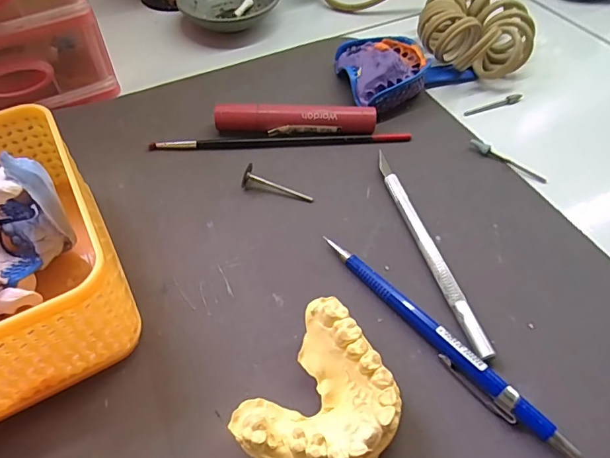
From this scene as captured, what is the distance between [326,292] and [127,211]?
0.127 m

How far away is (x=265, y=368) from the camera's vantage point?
0.206 m

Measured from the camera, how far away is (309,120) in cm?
29.3

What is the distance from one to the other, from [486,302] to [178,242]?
0.541 feet

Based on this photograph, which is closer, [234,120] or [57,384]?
[57,384]

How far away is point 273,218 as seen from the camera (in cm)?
26.0

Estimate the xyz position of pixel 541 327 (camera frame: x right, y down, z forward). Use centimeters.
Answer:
(11.1, 4.7, 22.2)

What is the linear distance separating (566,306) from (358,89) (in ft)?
0.595

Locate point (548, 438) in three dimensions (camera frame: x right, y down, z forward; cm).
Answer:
(9.5, 8.3, 18.5)

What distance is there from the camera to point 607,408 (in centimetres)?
19.9

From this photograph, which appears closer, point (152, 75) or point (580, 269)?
point (580, 269)

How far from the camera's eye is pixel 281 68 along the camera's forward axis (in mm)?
352

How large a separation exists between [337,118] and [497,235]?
0.391 ft

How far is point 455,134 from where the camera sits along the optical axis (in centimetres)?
30.7

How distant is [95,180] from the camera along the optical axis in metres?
0.272

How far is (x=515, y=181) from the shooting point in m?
0.279

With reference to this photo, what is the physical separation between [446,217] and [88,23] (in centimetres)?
26.9

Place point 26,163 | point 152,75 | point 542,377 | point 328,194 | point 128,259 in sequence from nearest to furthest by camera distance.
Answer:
point 26,163, point 542,377, point 128,259, point 328,194, point 152,75

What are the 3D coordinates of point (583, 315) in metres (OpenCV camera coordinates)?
(0.133, 0.041, 0.226)

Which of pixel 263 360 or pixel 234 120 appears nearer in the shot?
pixel 263 360

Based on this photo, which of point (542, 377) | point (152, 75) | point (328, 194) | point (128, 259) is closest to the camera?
point (542, 377)

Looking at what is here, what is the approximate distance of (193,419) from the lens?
19.1cm

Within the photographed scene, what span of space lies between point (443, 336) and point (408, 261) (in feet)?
0.154
